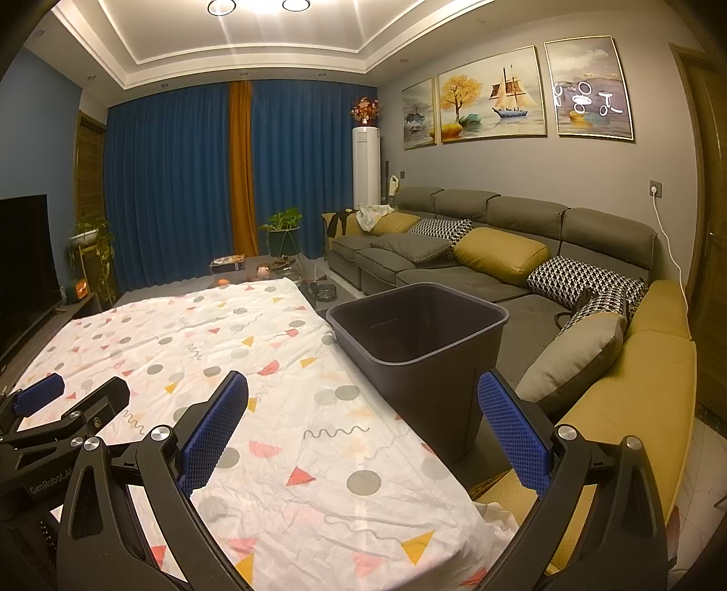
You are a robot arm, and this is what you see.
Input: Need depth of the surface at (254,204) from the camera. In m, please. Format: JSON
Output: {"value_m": 3.17}
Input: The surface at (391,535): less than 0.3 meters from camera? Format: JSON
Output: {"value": true}
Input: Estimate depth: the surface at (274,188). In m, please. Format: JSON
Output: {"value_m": 3.21}
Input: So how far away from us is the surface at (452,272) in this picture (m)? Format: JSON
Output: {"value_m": 1.76}
